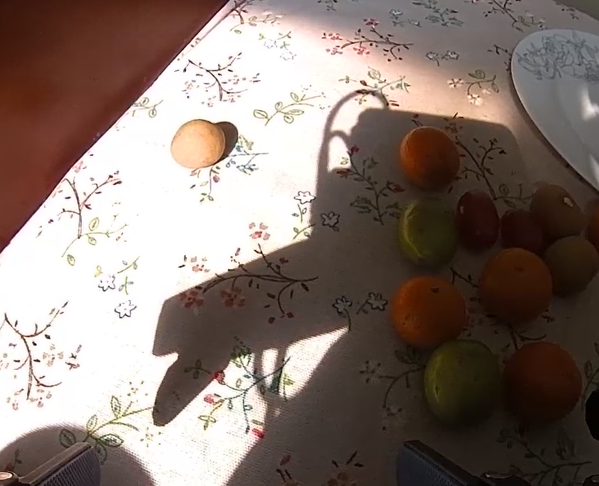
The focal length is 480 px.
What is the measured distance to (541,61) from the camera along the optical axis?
0.971 ft

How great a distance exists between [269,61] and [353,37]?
0.213 ft

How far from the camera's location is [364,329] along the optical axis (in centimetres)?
20.0

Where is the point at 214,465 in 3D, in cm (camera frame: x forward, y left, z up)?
(16.7, 3.2, -8.4)

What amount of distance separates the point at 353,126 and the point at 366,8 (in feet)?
0.466

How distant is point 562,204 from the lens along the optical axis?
21.0cm

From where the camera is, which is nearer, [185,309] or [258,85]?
[185,309]

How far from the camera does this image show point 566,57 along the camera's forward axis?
0.305 m

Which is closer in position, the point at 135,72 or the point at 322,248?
the point at 322,248

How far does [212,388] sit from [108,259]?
0.289 ft

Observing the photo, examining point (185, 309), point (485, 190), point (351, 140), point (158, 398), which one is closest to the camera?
point (158, 398)

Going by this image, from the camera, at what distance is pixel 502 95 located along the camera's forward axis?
288mm

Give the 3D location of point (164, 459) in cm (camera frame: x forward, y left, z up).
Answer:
(16.8, 5.2, -8.3)

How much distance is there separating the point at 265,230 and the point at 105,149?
115 mm

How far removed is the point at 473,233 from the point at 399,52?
0.163 metres

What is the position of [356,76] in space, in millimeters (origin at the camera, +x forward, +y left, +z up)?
(301, -38, 109)

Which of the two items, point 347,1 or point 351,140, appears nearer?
point 351,140

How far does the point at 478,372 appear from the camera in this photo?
0.165 m

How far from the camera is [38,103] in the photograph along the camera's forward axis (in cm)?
23.2

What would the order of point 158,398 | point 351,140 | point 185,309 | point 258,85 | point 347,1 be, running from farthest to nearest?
point 347,1 > point 258,85 > point 351,140 > point 185,309 > point 158,398

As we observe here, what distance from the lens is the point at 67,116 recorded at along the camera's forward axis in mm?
255

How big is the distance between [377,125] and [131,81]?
0.527 feet

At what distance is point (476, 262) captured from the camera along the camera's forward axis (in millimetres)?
219
